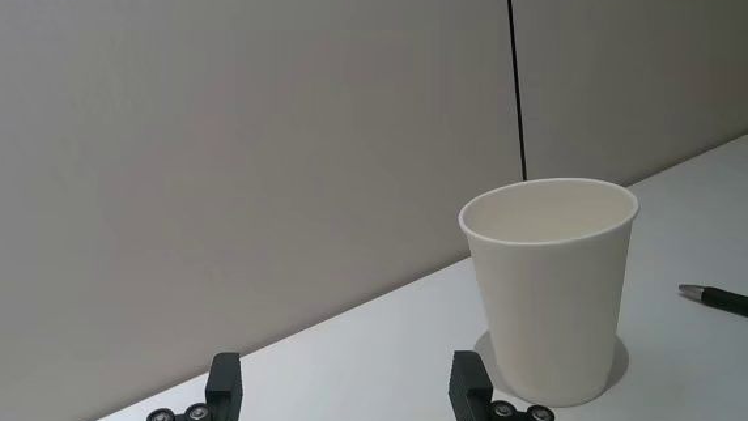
Q: Hey, which is nearer the camera, the cup seen at (552, 319) or the black pen seen at (714, 298)?
A: The cup
